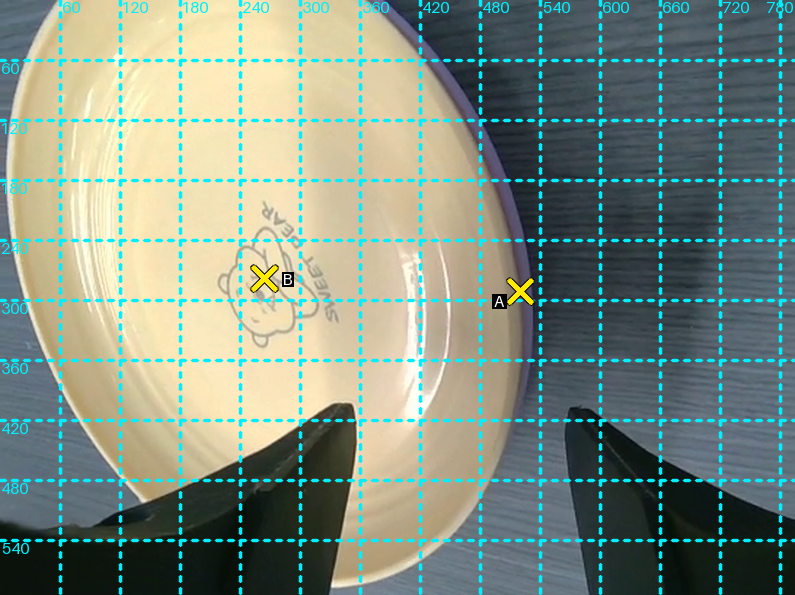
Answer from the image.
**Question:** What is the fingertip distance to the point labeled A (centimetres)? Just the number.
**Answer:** 3.7

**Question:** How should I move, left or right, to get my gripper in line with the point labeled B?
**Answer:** left

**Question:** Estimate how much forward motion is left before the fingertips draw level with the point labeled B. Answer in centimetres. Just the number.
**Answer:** 6.0

